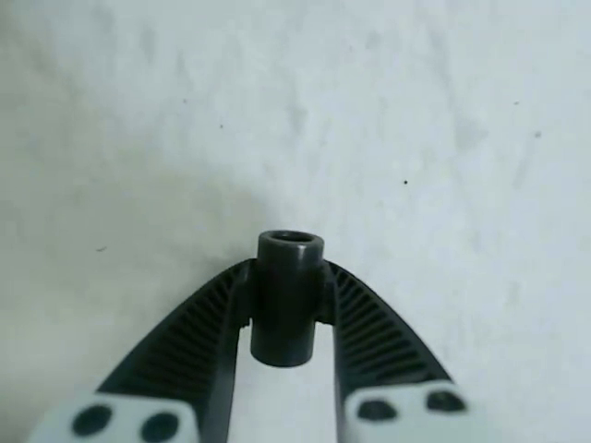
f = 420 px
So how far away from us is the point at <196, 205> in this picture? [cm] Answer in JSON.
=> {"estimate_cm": 14.1}
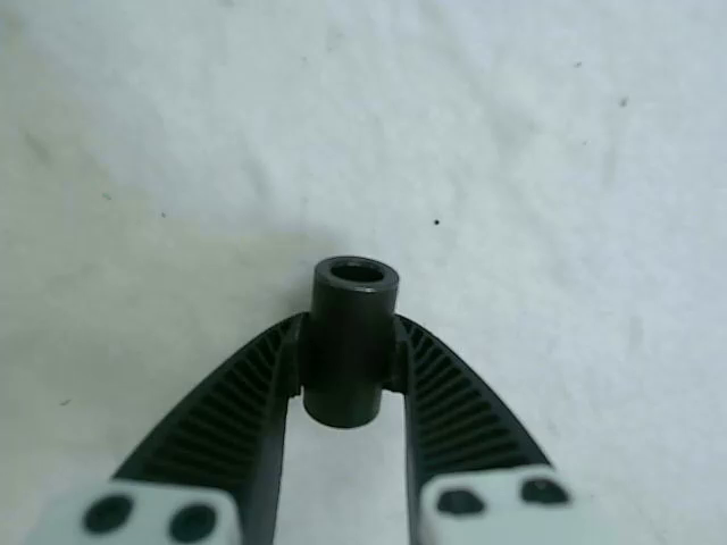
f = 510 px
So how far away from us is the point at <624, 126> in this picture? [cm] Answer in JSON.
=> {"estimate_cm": 12.4}
